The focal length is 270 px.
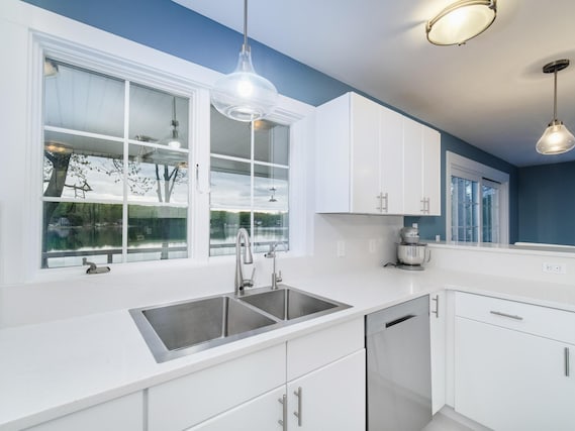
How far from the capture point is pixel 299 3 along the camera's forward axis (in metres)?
1.42

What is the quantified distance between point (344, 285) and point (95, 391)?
4.48ft

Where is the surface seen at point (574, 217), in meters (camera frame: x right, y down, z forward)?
(5.27, 0.04, 4.97)

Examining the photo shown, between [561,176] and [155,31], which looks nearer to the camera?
[155,31]

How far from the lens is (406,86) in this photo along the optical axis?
2.29m

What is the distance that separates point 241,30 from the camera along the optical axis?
5.30ft

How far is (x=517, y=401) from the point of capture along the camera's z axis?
152 cm

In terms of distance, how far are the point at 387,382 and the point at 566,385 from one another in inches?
35.5

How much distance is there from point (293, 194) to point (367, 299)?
89 centimetres

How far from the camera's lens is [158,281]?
1299 mm

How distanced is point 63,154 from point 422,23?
2028 millimetres

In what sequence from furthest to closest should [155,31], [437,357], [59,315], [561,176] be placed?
1. [561,176]
2. [437,357]
3. [155,31]
4. [59,315]

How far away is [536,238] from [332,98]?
19.2ft

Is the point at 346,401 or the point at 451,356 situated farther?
the point at 451,356

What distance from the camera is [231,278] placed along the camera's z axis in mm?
1536

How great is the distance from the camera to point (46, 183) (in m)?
1.14

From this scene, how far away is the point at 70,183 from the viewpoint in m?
1.19

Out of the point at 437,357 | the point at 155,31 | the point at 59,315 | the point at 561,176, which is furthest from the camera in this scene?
the point at 561,176

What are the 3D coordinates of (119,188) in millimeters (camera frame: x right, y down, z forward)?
(-836, -136, 1306)

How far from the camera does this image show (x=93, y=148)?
124 centimetres

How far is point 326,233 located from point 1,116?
181 centimetres

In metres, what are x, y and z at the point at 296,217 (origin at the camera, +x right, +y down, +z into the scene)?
(0.07, 0.01, 1.95)

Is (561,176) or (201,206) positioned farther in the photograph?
(561,176)
